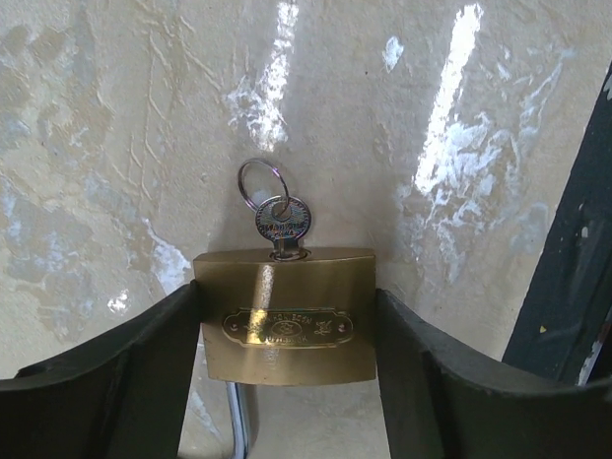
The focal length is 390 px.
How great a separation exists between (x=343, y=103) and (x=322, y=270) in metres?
0.059

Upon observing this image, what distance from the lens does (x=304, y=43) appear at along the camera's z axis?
13.3 cm

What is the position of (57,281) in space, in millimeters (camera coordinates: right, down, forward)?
(-106, 22, 163)

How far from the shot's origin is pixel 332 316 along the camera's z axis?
0.448 ft

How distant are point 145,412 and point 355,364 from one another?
7.6 cm

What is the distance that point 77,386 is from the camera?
2.50 inches

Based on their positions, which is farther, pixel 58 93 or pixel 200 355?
pixel 200 355

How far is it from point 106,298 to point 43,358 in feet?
0.150

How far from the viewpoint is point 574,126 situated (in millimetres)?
131

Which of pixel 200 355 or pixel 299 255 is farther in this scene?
pixel 200 355

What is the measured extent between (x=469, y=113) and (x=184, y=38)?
0.339 ft

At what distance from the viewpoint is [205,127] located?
14.2 centimetres

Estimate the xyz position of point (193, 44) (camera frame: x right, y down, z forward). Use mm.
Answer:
(-40, -65, 136)

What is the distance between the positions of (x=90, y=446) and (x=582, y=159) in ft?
0.541

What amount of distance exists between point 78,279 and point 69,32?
0.313 feet

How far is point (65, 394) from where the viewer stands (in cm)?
6.0

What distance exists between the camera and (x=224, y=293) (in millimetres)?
140

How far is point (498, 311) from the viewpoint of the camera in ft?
0.489

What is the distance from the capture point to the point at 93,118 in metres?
0.145

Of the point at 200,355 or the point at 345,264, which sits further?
the point at 200,355

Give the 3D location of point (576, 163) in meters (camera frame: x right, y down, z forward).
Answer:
(0.096, -0.023, 0.135)
